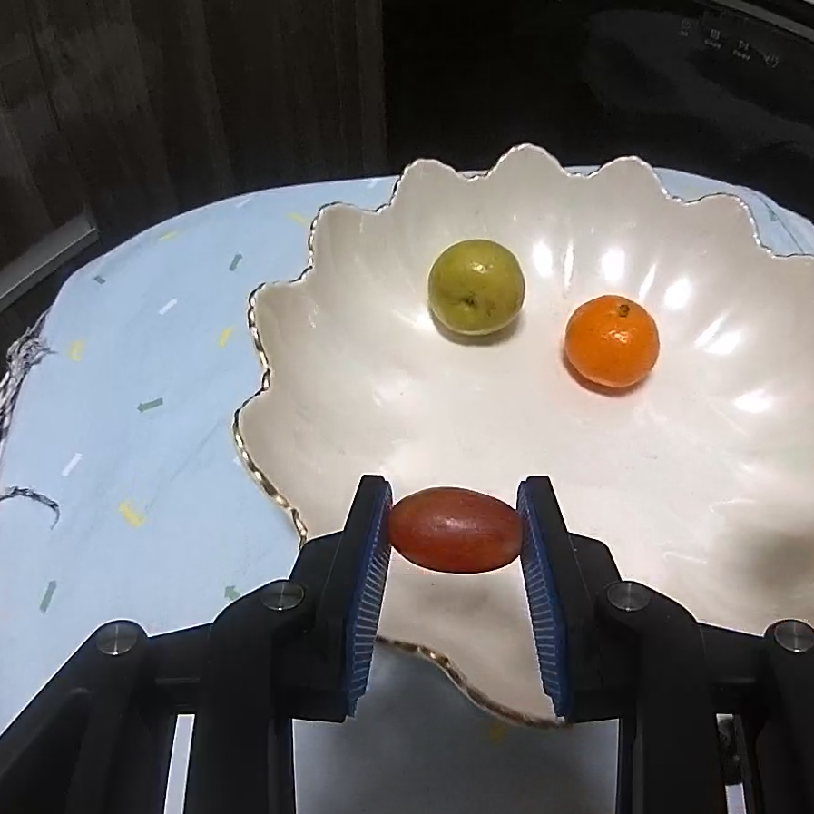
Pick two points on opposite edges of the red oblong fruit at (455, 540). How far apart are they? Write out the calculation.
Real size ≈ 1.8 cm
Opposite edges: (455, 487), (455, 572)
Size in the image = 572 − 487 = 85 px
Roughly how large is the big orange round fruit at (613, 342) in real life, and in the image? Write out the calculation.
Real size ≈ 4.6 cm
Opposite edges: (568, 320), (654, 363)
Size in the image = √((654 − 568)² + (363 − 320)²) = 96 px
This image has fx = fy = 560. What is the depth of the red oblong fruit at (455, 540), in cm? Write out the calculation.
Depth = focal length × real size / size in the image = 560 × 1.8 / 85 = 11.9 cm
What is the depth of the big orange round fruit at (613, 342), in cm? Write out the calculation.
Depth = focal length × real size / size in the image = 560 × 4.6 / 96 = 26.8 cm
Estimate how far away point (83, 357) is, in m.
0.269
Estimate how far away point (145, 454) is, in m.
0.236
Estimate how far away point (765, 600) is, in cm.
17.3
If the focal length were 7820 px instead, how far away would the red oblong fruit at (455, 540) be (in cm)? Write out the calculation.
Depth = focal length × real size / size in the image = 7820 × 1.8 / 85 = 165.6 cm
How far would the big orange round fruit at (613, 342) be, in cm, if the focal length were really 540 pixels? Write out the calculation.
Depth = focal length × real size / size in the image = 540 × 4.6 / 96 = 25.9 cm
